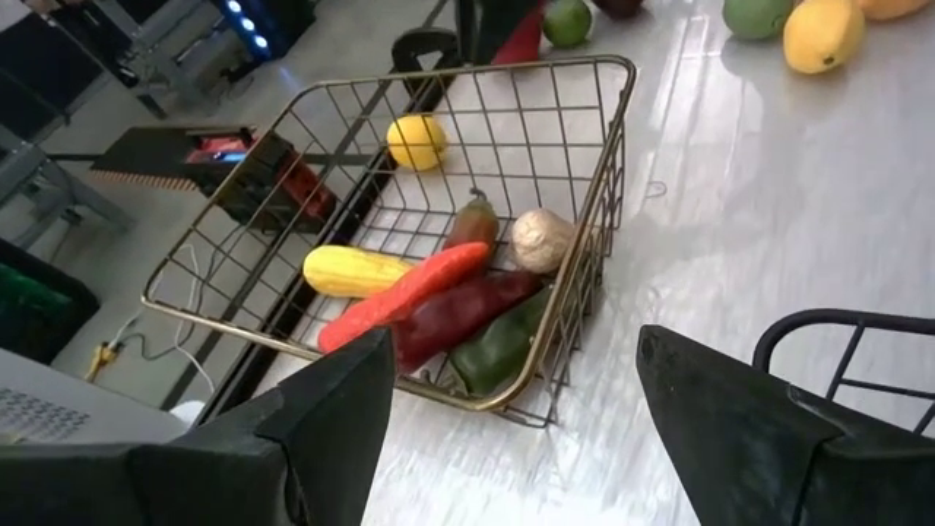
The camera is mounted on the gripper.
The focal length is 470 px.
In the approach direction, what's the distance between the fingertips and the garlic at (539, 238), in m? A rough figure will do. 0.22 m
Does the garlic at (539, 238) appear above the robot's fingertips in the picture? yes
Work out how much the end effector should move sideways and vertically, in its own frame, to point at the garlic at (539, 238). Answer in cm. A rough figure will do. right: 4 cm, down: 4 cm
